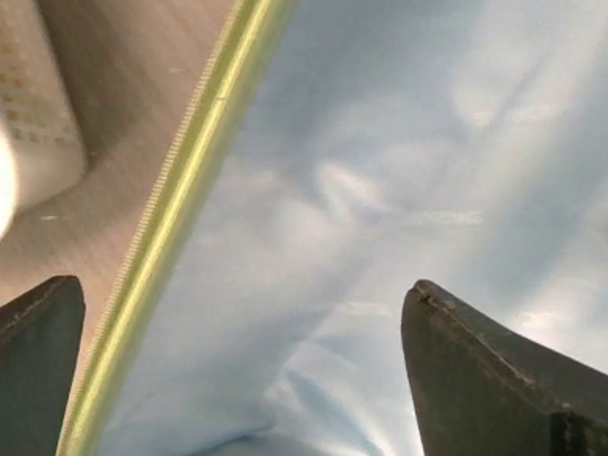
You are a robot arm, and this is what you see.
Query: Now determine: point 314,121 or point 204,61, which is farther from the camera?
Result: Point 204,61.
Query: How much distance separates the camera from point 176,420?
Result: 0.333 meters.
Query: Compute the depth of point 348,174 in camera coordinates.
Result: 0.336 meters.
